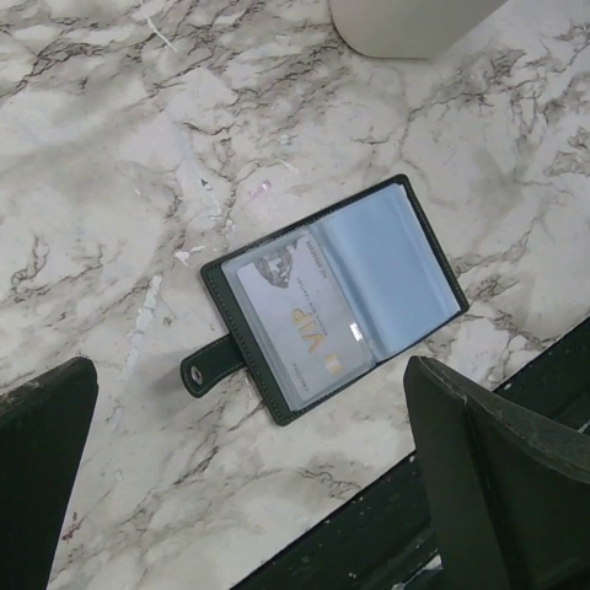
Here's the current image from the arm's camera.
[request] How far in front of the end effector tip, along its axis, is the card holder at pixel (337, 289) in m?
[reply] Roughly 0.133 m ahead of the tips.
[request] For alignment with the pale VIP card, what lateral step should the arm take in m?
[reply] Roughly 0.015 m to the right for the pale VIP card.
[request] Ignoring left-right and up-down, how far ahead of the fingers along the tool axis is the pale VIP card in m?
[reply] I'd say 0.128 m.
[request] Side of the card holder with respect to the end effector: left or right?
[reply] Looks like right.
